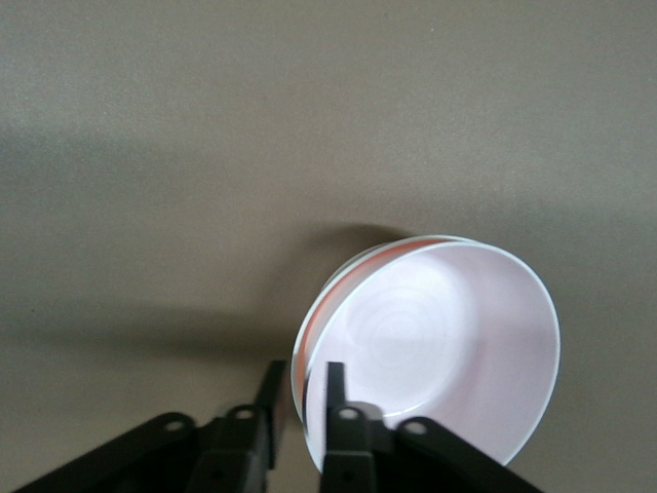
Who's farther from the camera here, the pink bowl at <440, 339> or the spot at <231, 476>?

pink bowl at <440, 339>

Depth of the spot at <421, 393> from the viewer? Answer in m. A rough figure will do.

0.20

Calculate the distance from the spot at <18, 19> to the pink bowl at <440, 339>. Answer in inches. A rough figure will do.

9

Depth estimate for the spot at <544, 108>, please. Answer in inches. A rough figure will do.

8

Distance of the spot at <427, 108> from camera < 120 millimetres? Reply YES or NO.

NO

